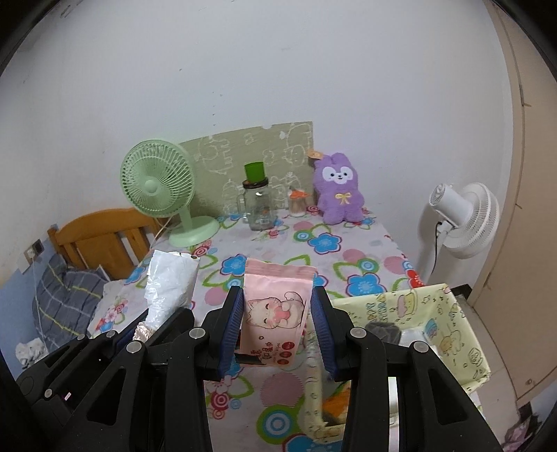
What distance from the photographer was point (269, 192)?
22.72 inches

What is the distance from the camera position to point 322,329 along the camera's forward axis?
89mm

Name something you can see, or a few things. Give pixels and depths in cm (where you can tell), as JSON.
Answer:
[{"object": "pink tissue pack", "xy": [274, 312], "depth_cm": 12.1}, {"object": "purple plush bunny", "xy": [339, 190], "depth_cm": 56.4}, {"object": "white floor fan", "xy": [465, 219]}, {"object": "yellow patterned box", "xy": [401, 295], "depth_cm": 22.7}]

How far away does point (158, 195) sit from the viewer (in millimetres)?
464

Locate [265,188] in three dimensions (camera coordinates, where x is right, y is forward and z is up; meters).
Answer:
(-0.031, 0.561, 0.134)

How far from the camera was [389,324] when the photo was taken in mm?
233

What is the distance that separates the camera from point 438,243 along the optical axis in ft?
2.013

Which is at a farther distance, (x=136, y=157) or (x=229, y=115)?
(x=229, y=115)

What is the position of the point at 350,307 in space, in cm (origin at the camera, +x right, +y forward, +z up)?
(8.7, 23.6, -8.2)

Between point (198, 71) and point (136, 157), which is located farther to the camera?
point (198, 71)

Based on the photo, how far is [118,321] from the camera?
35.3 centimetres

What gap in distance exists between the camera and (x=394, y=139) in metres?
0.589

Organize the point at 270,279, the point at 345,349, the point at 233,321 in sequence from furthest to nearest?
the point at 270,279 → the point at 233,321 → the point at 345,349

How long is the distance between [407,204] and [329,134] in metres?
0.402

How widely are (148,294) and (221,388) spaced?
0.215 m

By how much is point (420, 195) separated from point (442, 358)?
686mm

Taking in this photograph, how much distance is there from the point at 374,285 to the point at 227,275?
30.7 cm

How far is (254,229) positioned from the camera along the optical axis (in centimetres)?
61.6
